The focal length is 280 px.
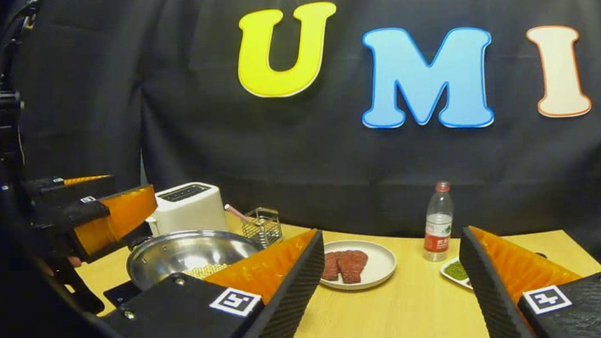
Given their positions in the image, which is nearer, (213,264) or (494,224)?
(213,264)

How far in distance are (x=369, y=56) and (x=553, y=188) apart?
666 millimetres

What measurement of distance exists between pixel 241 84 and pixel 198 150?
291 millimetres

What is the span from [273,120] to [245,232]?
0.366 meters

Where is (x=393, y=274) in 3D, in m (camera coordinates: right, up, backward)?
(0.178, -0.269, -0.527)

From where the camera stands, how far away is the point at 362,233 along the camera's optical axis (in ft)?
2.447

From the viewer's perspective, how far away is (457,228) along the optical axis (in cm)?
62.7

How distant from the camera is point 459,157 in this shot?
0.596 m

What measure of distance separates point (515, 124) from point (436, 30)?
1.184 feet

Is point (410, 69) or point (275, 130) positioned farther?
point (275, 130)

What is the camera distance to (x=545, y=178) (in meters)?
0.492

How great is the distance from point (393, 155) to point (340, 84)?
26.1 cm

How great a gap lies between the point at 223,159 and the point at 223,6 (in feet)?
1.910

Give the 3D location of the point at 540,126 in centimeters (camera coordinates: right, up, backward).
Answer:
(59.8, 9.8, -47.7)

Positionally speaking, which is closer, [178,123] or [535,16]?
[535,16]

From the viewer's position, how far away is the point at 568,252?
38.0cm

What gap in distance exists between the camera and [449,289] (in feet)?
1.427

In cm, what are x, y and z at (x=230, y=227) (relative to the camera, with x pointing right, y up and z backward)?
(-21.4, -19.6, -76.9)

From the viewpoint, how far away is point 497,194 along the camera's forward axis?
0.564m

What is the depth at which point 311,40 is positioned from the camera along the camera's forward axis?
2.284 ft

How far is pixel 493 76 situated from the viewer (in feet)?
1.688
